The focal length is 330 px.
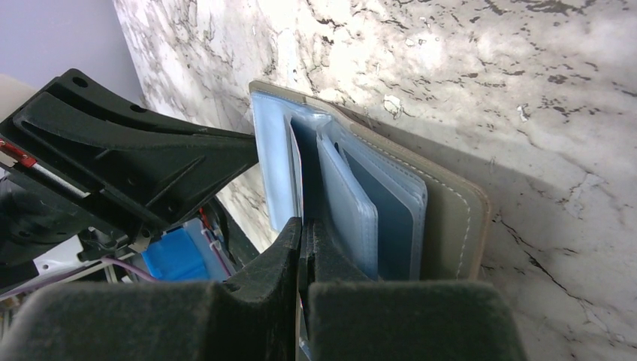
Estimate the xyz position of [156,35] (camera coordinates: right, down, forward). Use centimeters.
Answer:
(-17.8, -15.9, 35.0)

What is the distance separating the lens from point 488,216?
92 millimetres

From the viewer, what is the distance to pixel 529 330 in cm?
9.9

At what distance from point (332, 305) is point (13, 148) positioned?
0.658ft

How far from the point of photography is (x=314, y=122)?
0.478 feet

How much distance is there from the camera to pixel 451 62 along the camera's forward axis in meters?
0.088

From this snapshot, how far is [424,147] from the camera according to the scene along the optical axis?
0.348 ft

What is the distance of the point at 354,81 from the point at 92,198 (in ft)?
0.561

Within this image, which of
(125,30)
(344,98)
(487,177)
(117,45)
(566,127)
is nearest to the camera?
(566,127)

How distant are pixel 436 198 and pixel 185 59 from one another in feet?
0.899

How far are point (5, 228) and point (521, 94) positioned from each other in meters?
0.280

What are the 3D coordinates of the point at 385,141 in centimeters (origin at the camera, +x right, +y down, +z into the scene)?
(2.3, -1.5, 11.4)

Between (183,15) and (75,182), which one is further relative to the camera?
(183,15)

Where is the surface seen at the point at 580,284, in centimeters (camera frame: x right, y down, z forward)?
(6.5, 2.6, 8.1)

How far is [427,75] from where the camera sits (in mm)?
95

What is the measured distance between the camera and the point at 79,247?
38.3 cm

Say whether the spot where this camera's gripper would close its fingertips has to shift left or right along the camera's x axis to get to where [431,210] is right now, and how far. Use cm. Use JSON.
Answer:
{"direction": "right", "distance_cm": 4.2}

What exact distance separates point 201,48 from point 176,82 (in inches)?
4.91

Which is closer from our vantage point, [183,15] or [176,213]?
[176,213]

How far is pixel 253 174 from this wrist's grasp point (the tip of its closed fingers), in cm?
12.0

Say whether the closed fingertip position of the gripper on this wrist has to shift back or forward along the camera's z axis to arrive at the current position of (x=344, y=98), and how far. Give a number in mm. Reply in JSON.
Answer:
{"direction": "back", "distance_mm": 19}

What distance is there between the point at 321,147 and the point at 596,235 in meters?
0.095

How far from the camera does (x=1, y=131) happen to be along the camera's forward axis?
152mm

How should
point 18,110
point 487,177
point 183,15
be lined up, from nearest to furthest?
1. point 487,177
2. point 18,110
3. point 183,15

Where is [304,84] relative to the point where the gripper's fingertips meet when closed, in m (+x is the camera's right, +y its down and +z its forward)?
(-0.001, -0.063, 0.001)

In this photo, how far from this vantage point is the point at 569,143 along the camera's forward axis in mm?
72
